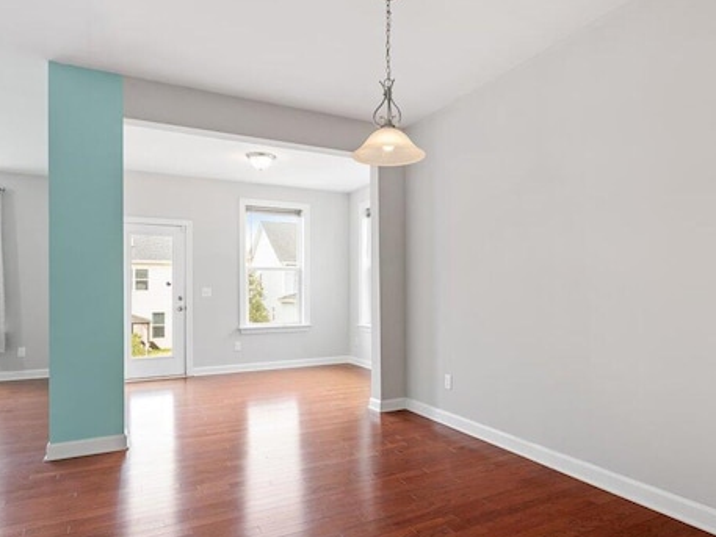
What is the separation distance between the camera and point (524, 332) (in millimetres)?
3437

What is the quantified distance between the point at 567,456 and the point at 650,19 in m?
2.67

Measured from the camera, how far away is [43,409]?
5.19m

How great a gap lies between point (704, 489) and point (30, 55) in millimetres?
4972

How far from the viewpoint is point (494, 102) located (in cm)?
379

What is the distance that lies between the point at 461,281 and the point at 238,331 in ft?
13.6

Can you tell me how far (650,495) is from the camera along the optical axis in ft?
8.25

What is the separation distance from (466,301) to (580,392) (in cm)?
129

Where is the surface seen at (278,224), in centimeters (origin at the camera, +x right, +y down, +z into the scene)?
(-121, -67, 770)

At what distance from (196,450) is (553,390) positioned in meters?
2.67

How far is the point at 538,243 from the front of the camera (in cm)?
335

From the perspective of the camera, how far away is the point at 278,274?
302 inches

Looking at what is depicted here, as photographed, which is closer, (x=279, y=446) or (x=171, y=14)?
(x=171, y=14)

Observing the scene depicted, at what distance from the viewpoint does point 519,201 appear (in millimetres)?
3524

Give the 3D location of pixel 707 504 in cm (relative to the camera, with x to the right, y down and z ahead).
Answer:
(176, 119, 226)

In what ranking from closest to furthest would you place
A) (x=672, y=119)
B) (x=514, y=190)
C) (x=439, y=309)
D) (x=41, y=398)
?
(x=672, y=119), (x=514, y=190), (x=439, y=309), (x=41, y=398)

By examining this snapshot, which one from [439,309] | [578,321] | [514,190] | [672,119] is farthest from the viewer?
[439,309]

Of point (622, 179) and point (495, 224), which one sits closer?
point (622, 179)

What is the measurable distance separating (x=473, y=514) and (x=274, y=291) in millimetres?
5526

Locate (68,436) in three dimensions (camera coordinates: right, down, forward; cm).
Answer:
(-208, 122, 362)

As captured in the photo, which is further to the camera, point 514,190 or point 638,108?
point 514,190

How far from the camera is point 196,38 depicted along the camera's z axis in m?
3.33

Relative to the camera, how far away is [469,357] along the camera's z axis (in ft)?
13.1
